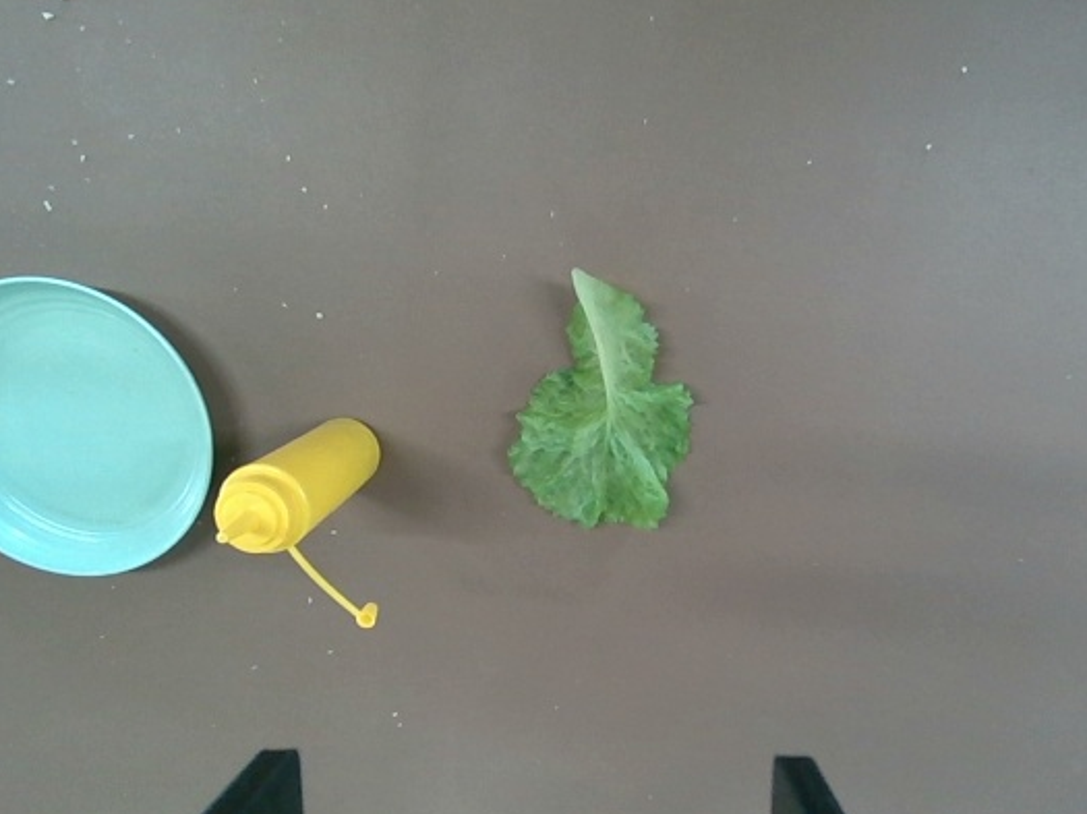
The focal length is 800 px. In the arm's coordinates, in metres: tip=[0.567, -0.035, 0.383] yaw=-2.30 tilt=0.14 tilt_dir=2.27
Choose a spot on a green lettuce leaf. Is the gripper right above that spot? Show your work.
Green lettuce leaf: pixel (603, 431)
Going straight down, the gripper lands at: (585, 434)
Error right in the picture ≈ 0.011 m
Error up in the picture ≈ 0.001 m
Picture right, in the arm's axes = (cos(yaw), sin(yaw)) = (cos(-2.30), sin(-2.30)) = (-0.666, -0.746)
Picture up, in the arm's axes = (-sin(yaw), cos(yaw)) = (0.746, -0.666)
Move = error right · picture right + error up · picture up = 0.011 · (-0.666, -0.746) + 0.001 · (0.746, -0.666) = (-0.007, -0.009) m
New position = tip + move = (0.567, -0.035) + (-0.007, -0.009) = (0.560, -0.044) m
Length of the move = √((-0.007)² + (-0.009)²) = 0.011 m
Lined up (within 0.02 m)? 0.011 < 0.02, so yes
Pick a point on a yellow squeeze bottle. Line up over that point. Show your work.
Yellow squeeze bottle: pixel (276, 498)
Going straight down, the gripper lands at: (585, 434)
Error right in the picture ≈ -0.151 m
Error up in the picture ≈ -0.008 m
Picture right, in the arm's axes = (cos(yaw), sin(yaw)) = (cos(-2.30), sin(-2.30)) = (-0.666, -0.746)
Picture up, in the arm's axes = (-sin(yaw), cos(yaw)) = (0.746, -0.666)
Move = error right · picture right + error up · picture up = -0.151 · (-0.666, -0.746) + (-0.008) · (0.746, -0.666) = (0.095, 0.118) m
New position = tip + move = (0.567, -0.035) + (0.095, 0.118) = (0.662, 0.083) m
Length of the move = √(0.095² + 0.118²) = 0.151 m
Lined up before moving (within 0.02 m)? 0.151 ≥ 0.02, so no
